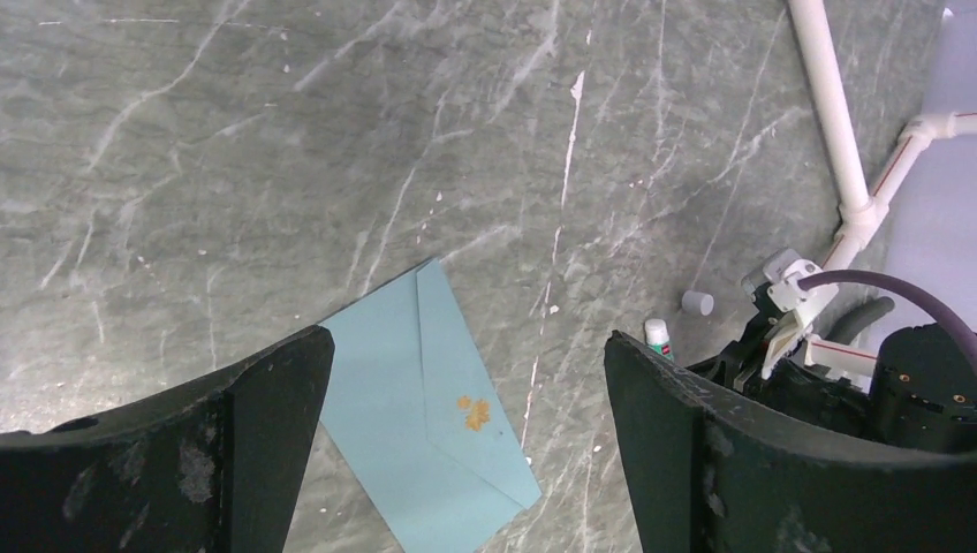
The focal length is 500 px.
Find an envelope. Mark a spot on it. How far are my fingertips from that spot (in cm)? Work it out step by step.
Where the fingertips would meet: pixel (466, 338), depth ≈ 14.9 cm
Envelope: pixel (431, 426), depth ≈ 34.0 cm
Forward = object depth - fingertip depth = 34.0 - 14.9 = 19.1 cm
Right of the fingertips ≈ -3.2 cm
Down from the fingertips ≈ 8.3 cm
Distance = sqrt(forward^2 + right^2 + down^2) = sqrt(19.1^2 + (-3.2)^2 + 8.3^2) = 21.1 cm
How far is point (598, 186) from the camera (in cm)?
38.7
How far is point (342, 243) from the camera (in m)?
0.291
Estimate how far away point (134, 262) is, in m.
0.239
